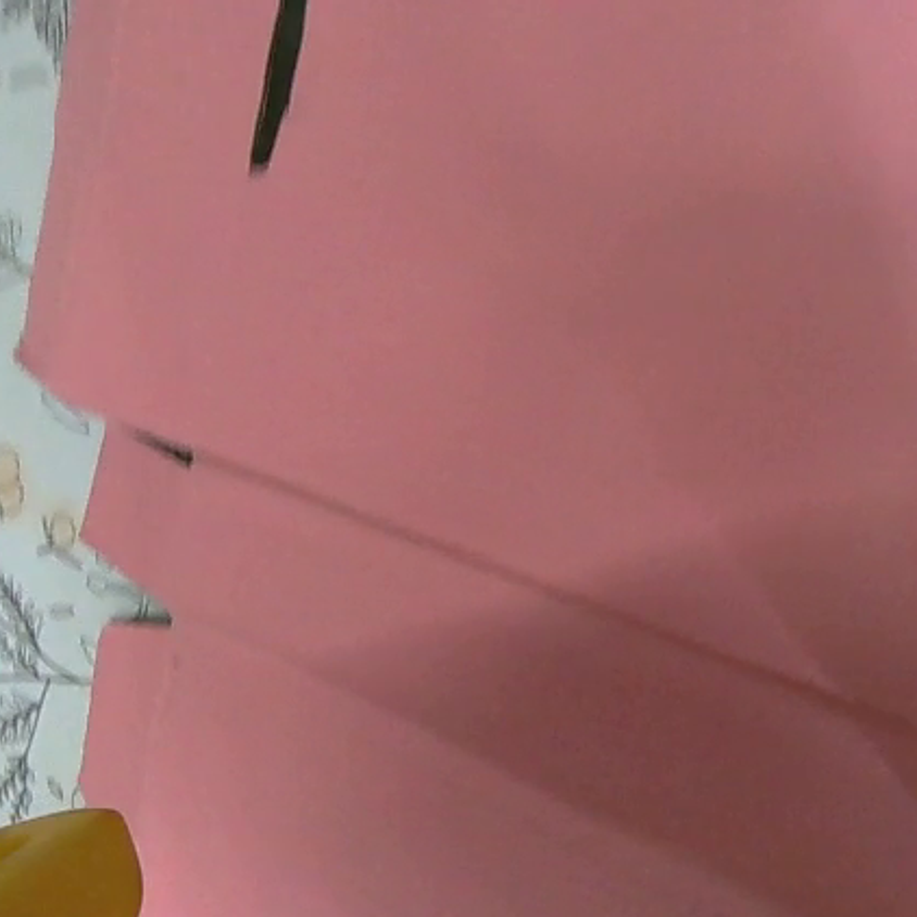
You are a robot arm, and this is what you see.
left or right from the fingertips to the slit @ [287, 38]	Left.
the slit @ [287, 38] approach depth from fingertips	0.08 m.
wrist frame vert delta from the gripper axis to the slit @ [287, 38]	0.08 m up.
